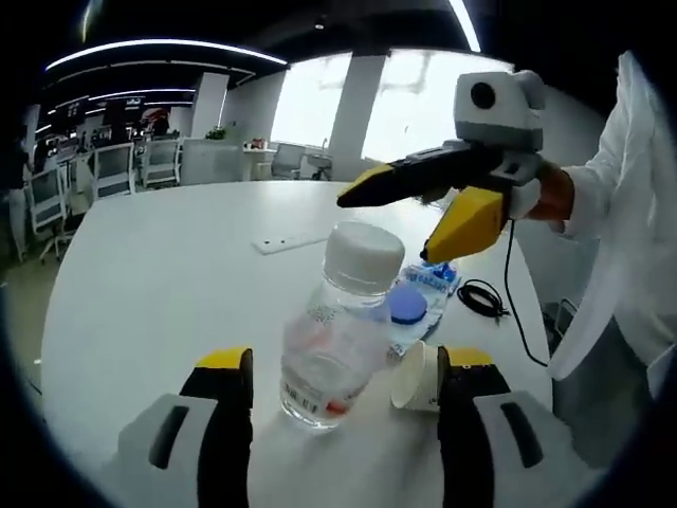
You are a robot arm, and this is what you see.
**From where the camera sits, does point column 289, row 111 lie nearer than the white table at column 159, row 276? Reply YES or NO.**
NO

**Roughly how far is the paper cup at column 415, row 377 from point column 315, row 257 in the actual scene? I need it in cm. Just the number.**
30.2

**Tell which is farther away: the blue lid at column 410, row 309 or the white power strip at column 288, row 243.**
white power strip

